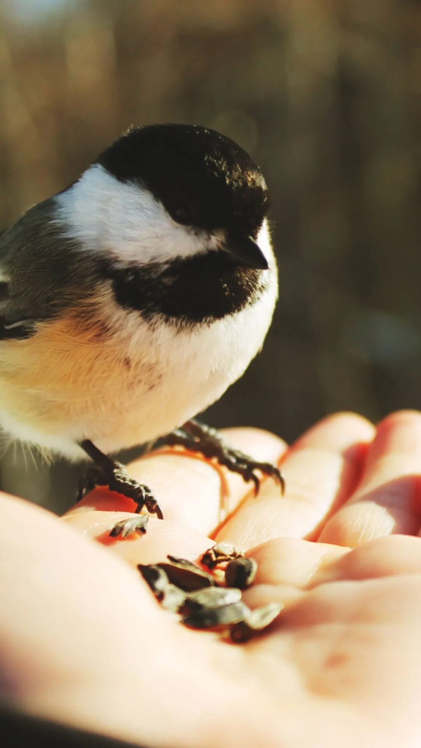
Let me check the distance from the sunflower seed at pixel [217, 616] to the seed pile at pixel [211, 592]. Answer in cm. ~0.6cm
Estimate how far from the lens the sunflower seed at pixel [217, 616] is. Answer in cm. ~14.0cm
Along the viewing direction, how far away is the spot at [195, 262]? Answer in cm. ~17.0cm
What's the camera's distance to the seed pile? Answer in cm. ~14.5cm
